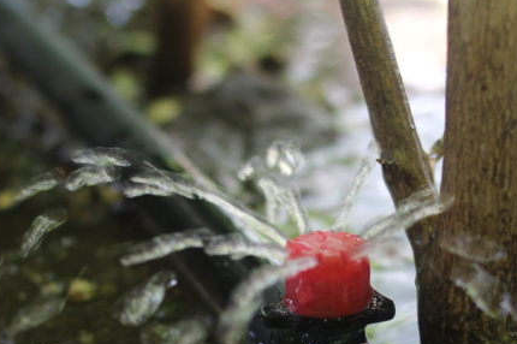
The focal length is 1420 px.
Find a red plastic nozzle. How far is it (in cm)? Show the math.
Pixel: (328, 276)
Endpoints: (322, 318), (334, 231)
Size in pixels = √((334 − 322)² + (318 − 231)²) = 88 px
Real size ≈ 1.7 cm
Depth = focal length × real size / size in pixels = 1420 × 1.7 / 88 = 27.4 cm
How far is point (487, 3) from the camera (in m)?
0.257
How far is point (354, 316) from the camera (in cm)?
27.3
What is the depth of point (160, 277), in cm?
34.4
